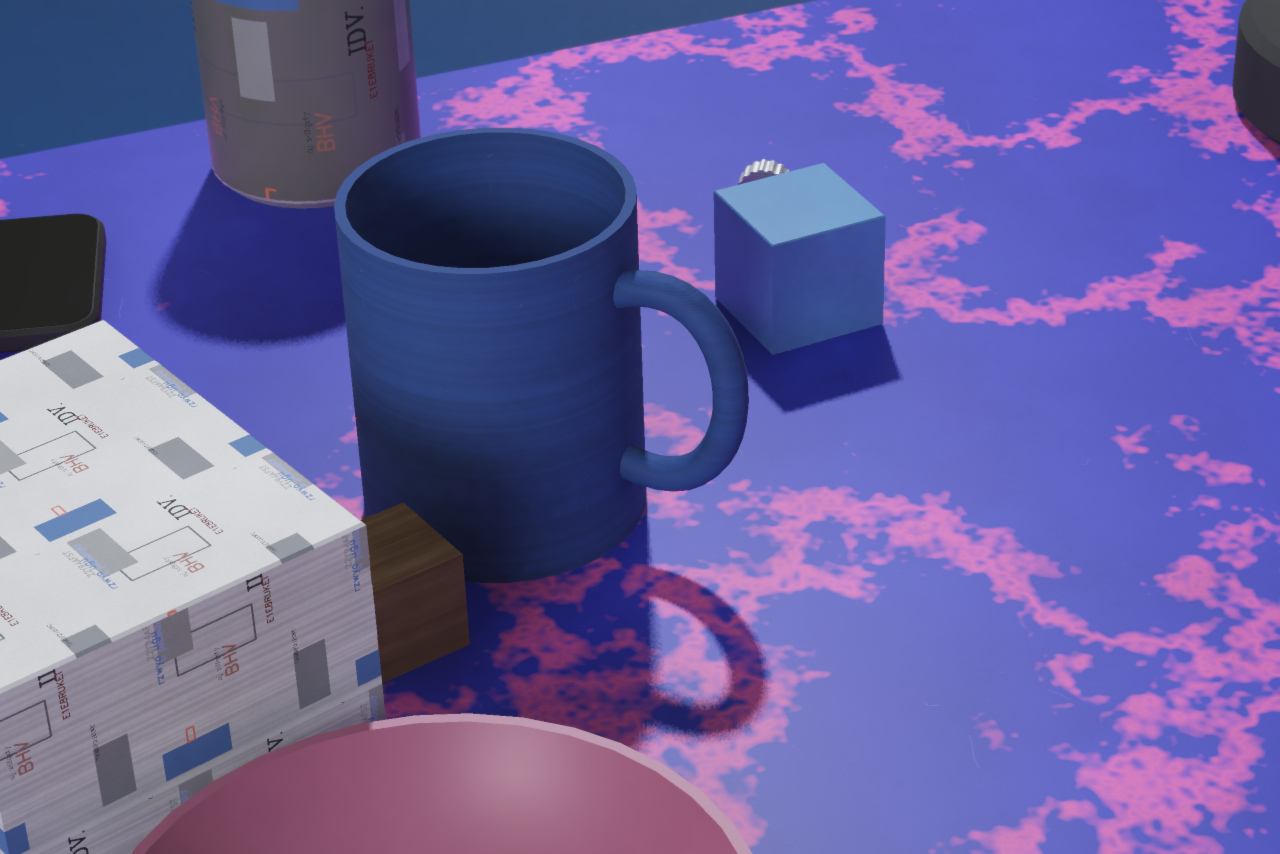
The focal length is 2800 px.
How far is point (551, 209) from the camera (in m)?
0.80
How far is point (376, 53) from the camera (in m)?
0.94
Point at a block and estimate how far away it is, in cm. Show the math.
Pixel: (799, 258)
Endpoints: (779, 174), (822, 340)
Size in pixels = sqrt((822 - 779)^2 + (340 - 174)^2) = 171 px
True size: about 5.5 cm
Depth = focal length * true size / size in pixels = 2800 * 5.5 / 171 = 90.1 cm
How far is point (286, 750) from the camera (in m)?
0.67
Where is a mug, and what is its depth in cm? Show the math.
Pixel: (514, 350)
Endpoints: (524, 128), (568, 570)
Size in pixels = sqrt((568 - 524)^2 + (570 - 128)^2) = 444 px
True size: about 12.5 cm
Depth = focal length * true size / size in pixels = 2800 * 12.5 / 444 = 78.8 cm
